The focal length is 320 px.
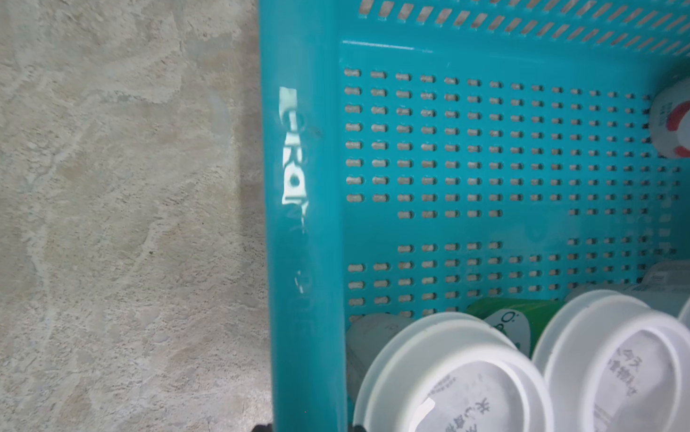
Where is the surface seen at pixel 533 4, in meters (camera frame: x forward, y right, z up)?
(0.187, 0.094, 0.099)

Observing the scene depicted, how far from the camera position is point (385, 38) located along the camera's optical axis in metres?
0.196

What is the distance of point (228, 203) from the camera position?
0.160m

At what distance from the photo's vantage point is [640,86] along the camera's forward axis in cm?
25.5

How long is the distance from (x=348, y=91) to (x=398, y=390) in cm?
15.1

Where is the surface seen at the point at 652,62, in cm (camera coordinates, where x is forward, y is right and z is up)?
(25.5, 20.8, 9.5)

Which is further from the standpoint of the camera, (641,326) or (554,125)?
(554,125)

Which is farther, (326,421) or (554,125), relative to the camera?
(554,125)

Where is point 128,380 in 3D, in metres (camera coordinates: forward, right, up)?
(0.139, -0.107, -0.076)

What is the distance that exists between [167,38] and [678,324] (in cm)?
24.8

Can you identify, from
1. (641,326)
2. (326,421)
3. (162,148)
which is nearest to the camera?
(326,421)

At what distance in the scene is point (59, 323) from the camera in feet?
0.432

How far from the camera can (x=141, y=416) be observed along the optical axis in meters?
0.139

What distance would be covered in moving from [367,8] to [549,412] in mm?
180

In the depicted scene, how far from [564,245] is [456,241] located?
83mm

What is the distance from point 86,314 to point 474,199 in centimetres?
22.6

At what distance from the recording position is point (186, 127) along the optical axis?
156 millimetres

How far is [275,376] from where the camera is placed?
0.070m

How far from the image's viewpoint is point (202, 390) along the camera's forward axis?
0.488 ft

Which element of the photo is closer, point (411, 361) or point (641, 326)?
point (411, 361)

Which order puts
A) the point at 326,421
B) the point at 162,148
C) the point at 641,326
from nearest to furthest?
1. the point at 326,421
2. the point at 641,326
3. the point at 162,148

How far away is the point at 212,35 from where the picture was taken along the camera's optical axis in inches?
6.41

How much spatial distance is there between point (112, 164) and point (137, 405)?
0.112 m
